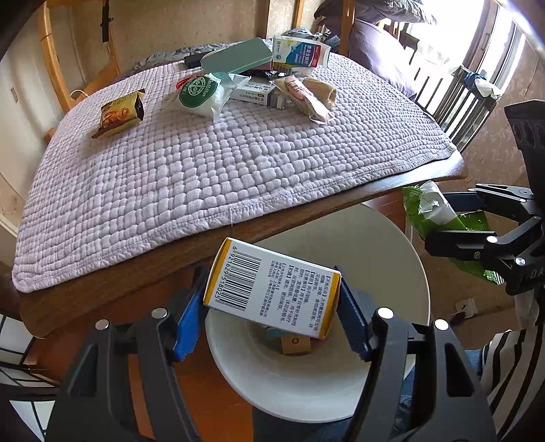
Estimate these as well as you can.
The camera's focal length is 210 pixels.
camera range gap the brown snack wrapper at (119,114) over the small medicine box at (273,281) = 8.1cm
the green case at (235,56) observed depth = 20.0cm
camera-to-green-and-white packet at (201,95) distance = 18.2cm
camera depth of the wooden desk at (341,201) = 18.1cm
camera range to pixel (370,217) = 25.4cm
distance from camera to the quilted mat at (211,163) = 17.3cm
